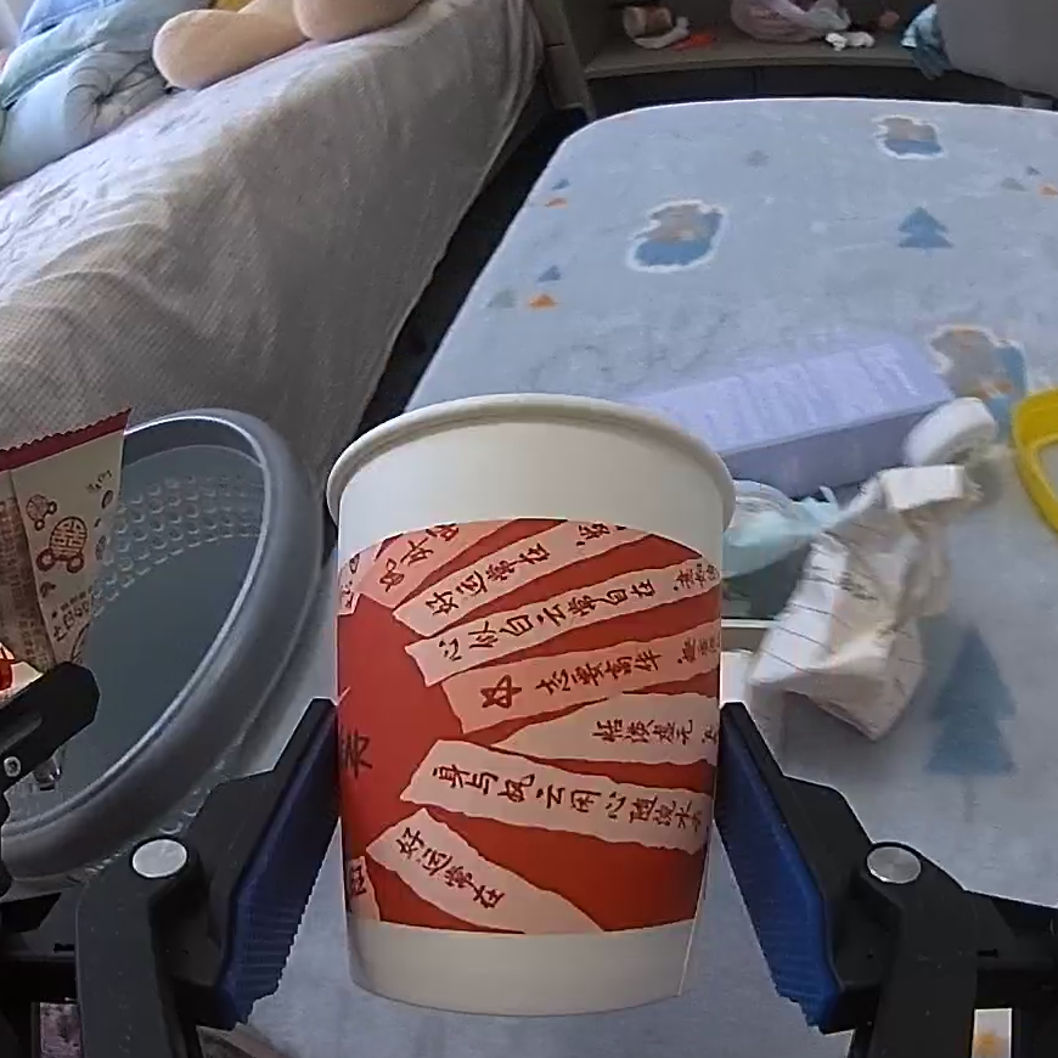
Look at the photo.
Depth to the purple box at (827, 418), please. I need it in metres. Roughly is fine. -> 0.25 metres.
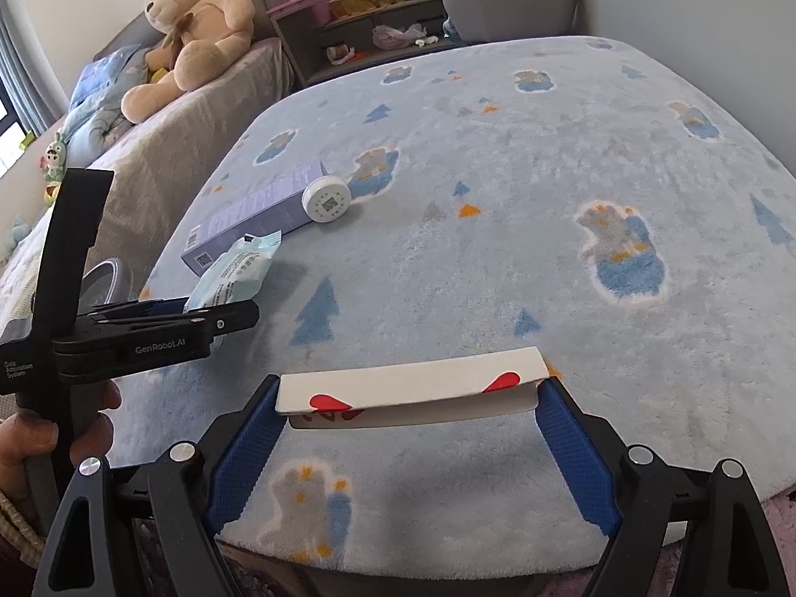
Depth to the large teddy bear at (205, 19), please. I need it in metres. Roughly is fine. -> 1.09 metres.
